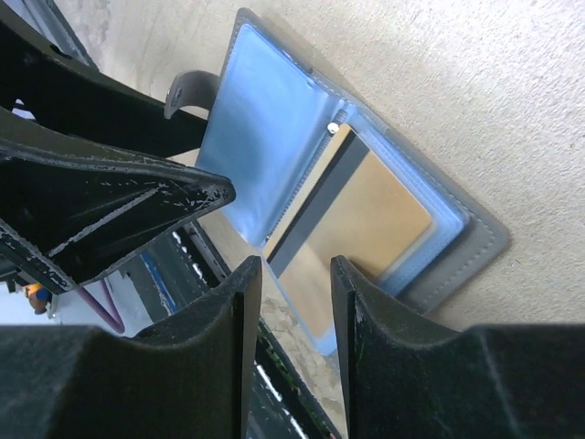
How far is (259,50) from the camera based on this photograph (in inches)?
6.25

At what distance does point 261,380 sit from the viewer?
0.232 meters

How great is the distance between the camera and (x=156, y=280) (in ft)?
1.048

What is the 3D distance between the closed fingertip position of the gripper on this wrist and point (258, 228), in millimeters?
49

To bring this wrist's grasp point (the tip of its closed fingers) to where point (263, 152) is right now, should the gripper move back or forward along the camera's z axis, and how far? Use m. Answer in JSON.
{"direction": "forward", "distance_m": 0.022}

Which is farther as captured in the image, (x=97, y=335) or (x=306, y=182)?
(x=306, y=182)

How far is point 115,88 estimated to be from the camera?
6.68 inches

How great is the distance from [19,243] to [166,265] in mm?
179

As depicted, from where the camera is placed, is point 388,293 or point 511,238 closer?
point 511,238

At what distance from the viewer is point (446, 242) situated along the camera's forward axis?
0.390 ft

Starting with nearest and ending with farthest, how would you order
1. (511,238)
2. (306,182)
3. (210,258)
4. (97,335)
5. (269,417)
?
(97,335)
(511,238)
(306,182)
(269,417)
(210,258)

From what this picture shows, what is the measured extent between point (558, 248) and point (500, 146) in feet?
0.116

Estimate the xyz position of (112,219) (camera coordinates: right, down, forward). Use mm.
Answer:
(-77, -2, 148)

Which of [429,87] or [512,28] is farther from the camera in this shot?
[429,87]

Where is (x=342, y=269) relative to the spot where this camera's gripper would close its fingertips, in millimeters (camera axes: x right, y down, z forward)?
(16, 0, -26)

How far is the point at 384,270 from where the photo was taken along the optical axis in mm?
138

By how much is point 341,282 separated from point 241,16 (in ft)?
0.505

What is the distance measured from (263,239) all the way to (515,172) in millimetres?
121

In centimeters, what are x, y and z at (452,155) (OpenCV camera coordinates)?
(5.3, -2.4, 12.4)

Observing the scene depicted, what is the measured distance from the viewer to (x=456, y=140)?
0.122 metres

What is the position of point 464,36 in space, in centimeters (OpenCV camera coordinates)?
(5.4, -6.1, 11.5)

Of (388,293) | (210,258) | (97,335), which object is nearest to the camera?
(97,335)

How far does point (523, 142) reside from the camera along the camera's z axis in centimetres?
10.9

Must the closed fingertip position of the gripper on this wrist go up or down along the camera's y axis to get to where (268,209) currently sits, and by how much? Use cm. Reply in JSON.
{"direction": "up", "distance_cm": 2.3}

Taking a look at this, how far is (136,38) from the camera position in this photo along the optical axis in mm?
279
